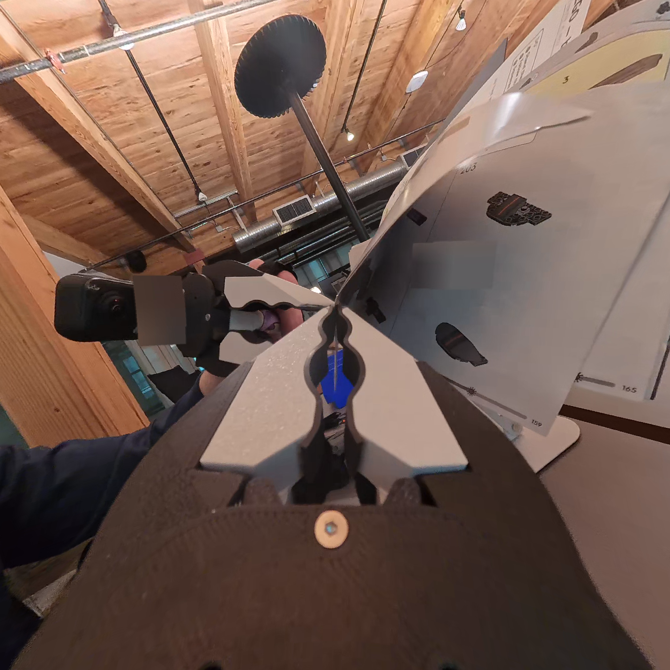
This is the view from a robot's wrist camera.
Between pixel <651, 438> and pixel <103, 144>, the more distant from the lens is pixel <103, 144>.
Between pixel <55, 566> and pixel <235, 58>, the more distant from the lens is pixel <235, 58>.
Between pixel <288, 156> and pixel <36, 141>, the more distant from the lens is pixel <288, 156>.
